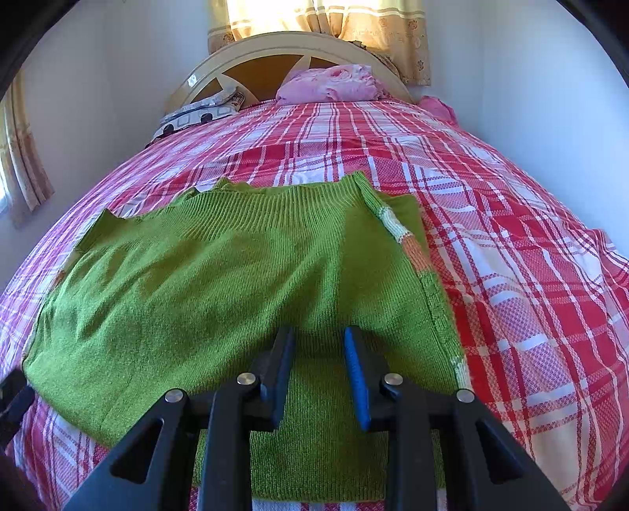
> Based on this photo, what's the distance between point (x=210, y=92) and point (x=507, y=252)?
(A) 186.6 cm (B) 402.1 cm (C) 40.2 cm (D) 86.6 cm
A
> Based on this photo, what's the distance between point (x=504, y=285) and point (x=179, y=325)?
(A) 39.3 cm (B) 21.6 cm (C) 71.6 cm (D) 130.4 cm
B
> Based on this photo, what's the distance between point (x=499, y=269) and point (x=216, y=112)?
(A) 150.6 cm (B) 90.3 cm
A
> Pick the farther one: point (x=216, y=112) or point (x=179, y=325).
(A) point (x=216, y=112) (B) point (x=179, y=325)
A
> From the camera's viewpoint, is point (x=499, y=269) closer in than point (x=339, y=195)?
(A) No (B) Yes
B
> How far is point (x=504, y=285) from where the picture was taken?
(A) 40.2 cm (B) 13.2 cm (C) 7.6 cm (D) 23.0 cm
B
